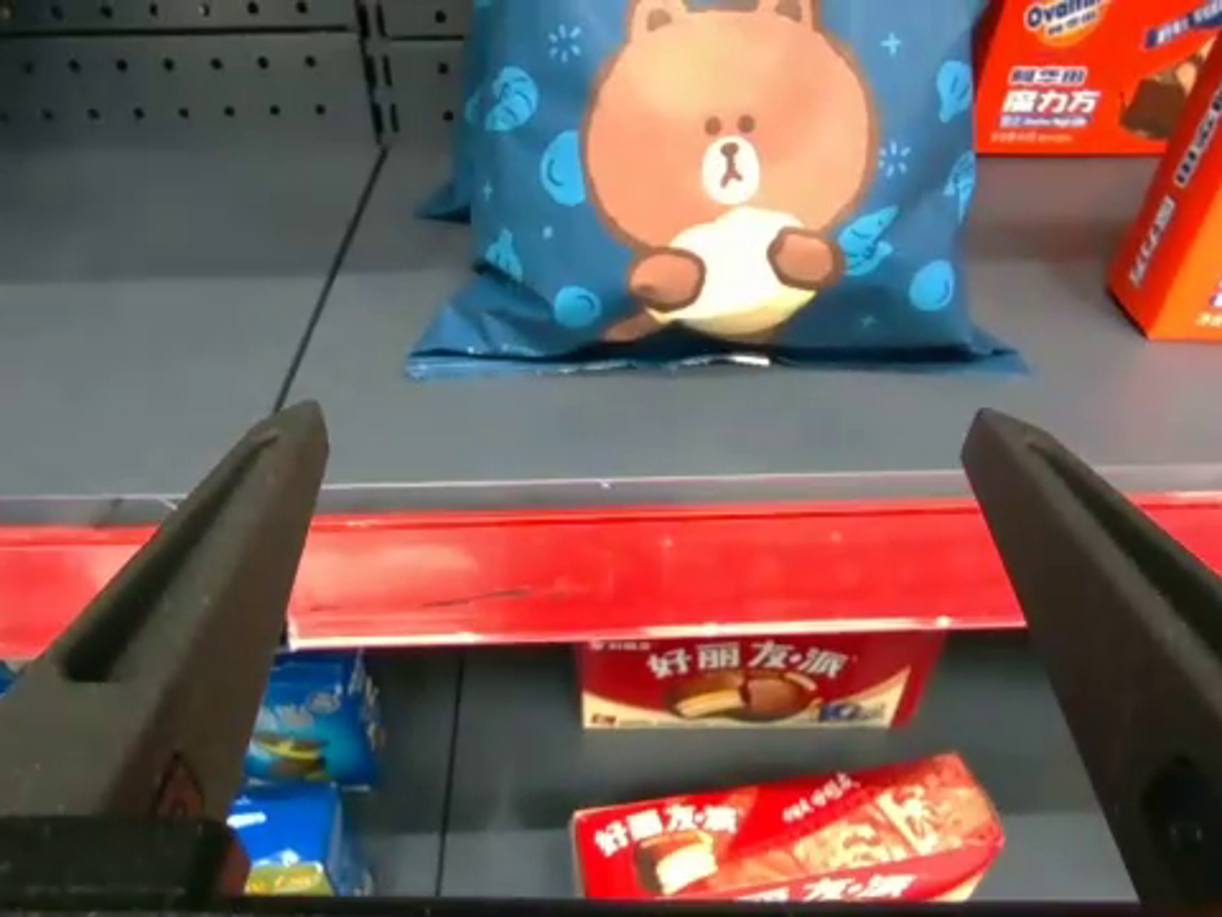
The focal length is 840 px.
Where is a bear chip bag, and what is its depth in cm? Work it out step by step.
Pixel: (724, 143)
Opposite edges: (477, 188), (973, 180)
Span in pixels = sqrt((973 - 477)^2 + (188 - 180)^2) = 496 px
Physical span ≈ 15.6 cm
Distance = focal length * physical span / span in pixels = 840 * 15.6 / 496 = 26.4 cm
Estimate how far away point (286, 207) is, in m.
0.404
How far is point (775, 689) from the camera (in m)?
0.619
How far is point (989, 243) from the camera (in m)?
0.365
